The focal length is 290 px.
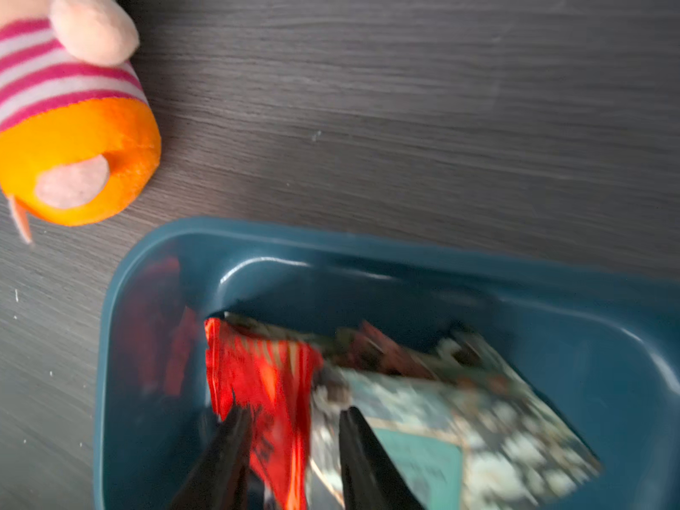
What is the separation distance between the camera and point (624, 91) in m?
0.131

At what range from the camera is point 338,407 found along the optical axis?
0.116 m

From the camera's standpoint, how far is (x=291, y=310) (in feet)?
0.518

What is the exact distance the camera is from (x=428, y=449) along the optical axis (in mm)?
111

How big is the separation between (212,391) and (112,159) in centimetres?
12.2

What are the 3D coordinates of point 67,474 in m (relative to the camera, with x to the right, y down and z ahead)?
(-0.227, 0.171, 0.209)

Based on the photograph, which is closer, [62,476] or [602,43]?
[602,43]

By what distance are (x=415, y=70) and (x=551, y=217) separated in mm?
87

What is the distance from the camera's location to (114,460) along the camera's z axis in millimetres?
118

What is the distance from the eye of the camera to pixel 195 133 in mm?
162

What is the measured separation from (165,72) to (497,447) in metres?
0.239

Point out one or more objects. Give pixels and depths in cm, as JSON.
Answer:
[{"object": "blue box", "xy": [215, 230], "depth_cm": 9.6}, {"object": "tea bags", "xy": [435, 396], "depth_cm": 11.3}, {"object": "red tea bag", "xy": [260, 376], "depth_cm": 12.4}]

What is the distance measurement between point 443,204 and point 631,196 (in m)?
0.069

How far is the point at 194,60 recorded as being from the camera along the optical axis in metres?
0.159

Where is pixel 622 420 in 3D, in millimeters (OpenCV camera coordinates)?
(117, 65, 137)

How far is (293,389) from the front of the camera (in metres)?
0.116

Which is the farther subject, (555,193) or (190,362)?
(190,362)

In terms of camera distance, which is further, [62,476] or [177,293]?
[62,476]
